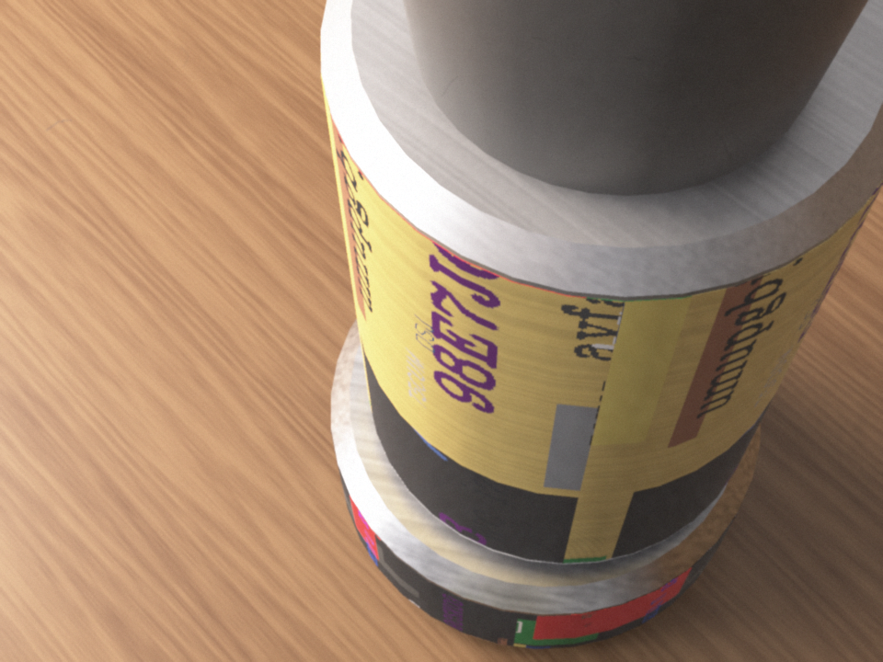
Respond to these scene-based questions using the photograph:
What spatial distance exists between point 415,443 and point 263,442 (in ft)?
0.270

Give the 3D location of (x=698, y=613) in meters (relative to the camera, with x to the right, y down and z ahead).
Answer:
(0.053, 0.059, 0.276)

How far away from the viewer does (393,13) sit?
164mm

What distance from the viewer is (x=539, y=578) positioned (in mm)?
244

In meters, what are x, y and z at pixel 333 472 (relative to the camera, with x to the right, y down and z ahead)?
(-0.024, 0.031, 0.291)

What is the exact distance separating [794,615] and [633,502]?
8.1cm

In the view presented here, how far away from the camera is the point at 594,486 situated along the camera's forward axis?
20.5 cm

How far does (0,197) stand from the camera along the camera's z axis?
0.325 m

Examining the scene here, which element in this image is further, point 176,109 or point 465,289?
point 176,109

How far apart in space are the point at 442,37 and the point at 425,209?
2.2cm

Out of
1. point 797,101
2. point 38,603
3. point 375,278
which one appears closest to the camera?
point 797,101

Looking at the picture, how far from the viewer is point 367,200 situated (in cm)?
16.4

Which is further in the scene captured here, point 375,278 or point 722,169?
point 375,278

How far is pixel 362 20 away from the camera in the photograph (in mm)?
163

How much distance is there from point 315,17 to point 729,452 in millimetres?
184

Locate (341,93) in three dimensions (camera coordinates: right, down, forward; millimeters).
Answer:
(-12, -29, 161)

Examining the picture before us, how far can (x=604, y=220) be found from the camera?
0.493ft

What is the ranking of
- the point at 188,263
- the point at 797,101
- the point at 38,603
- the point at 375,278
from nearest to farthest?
the point at 797,101 < the point at 375,278 < the point at 38,603 < the point at 188,263

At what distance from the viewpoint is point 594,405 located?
0.177 m

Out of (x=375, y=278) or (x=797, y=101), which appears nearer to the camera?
(x=797, y=101)

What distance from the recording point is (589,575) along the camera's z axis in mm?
245

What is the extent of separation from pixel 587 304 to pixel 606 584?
0.105 meters

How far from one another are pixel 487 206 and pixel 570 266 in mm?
12
